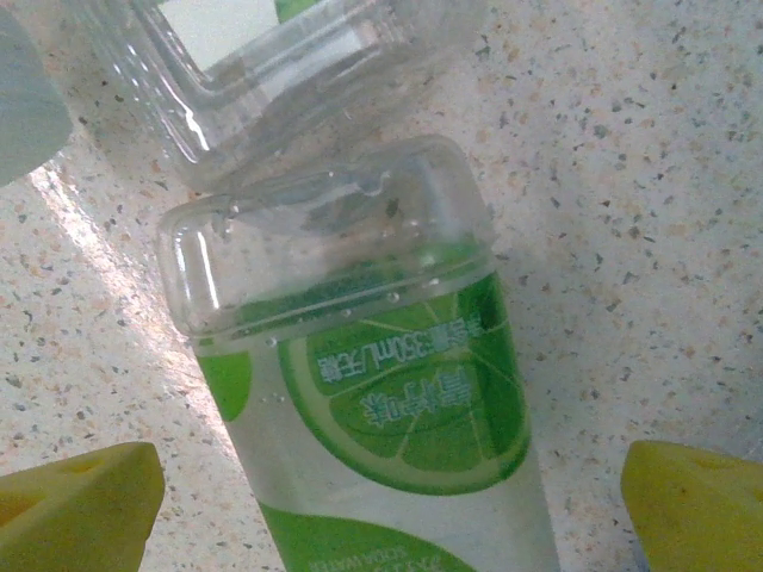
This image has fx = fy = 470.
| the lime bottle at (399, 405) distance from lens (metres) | 0.08 |
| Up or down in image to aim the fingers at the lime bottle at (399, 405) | up |
